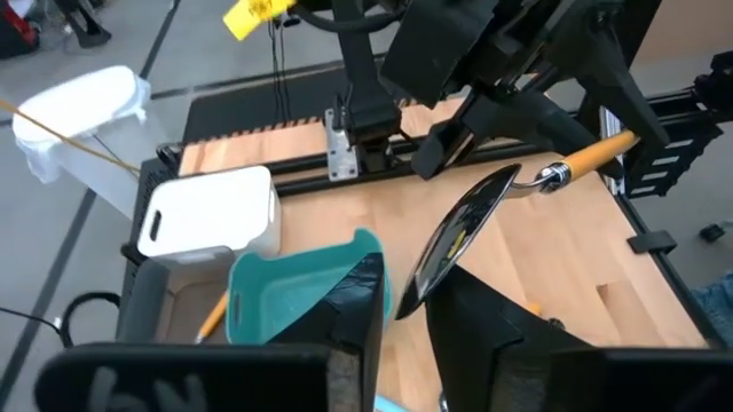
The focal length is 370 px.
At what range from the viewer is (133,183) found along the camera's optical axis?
1.53m

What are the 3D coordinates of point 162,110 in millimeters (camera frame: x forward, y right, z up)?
(2279, -1285, 614)

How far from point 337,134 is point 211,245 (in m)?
0.31

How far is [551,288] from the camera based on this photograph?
1.647ft

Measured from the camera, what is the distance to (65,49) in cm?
288.0

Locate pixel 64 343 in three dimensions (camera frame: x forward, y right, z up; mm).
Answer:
(1167, -970, -428)

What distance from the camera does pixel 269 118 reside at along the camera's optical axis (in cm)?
206.2

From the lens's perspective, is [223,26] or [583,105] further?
[223,26]

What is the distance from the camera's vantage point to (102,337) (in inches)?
55.29

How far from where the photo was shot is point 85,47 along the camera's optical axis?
2.86m

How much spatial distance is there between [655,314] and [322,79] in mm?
2067

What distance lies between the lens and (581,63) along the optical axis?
6.85 inches

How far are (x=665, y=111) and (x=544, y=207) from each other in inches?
12.08

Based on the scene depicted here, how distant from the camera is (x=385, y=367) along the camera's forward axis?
18.59 inches

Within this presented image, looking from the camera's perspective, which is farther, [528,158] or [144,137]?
[144,137]

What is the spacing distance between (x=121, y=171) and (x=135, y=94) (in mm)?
317

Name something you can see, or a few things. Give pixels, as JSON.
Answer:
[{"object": "silver bowl", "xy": [459, 229]}]

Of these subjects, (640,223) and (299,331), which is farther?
(640,223)
